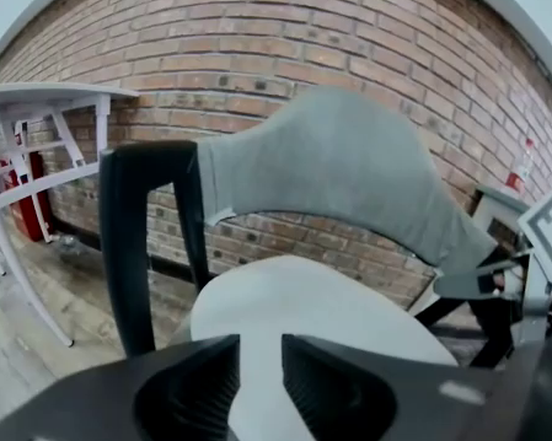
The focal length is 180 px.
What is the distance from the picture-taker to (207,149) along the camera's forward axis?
19.9 cm

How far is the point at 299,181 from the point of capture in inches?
13.45

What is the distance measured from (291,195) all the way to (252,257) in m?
0.398

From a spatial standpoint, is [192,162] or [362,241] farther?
[362,241]

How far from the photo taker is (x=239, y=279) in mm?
256

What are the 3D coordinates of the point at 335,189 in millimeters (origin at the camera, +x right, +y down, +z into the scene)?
(116, -62, 362)

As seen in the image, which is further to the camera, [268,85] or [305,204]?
[268,85]

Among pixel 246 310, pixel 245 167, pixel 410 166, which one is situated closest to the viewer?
pixel 246 310

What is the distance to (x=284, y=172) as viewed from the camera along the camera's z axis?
0.325 m

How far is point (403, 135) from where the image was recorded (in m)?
0.329

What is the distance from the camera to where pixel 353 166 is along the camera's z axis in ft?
1.151

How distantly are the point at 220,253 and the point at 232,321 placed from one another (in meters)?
0.531

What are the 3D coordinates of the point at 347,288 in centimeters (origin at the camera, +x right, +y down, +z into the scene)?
(12.1, 11.0, 28.8)

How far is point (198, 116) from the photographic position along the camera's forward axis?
1.672ft

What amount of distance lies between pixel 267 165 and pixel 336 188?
5.80 inches

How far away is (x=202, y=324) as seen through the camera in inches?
6.90

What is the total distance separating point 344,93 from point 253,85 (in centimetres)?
27.1

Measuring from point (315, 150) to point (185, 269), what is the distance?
0.719 m

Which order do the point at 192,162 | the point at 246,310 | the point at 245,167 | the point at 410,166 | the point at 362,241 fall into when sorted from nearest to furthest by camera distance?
the point at 192,162 < the point at 246,310 < the point at 245,167 < the point at 410,166 < the point at 362,241

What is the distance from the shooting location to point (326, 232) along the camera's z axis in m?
0.612

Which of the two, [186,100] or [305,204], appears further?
[186,100]

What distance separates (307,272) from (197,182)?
222 mm

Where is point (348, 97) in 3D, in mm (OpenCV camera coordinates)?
(143, -243, 328)
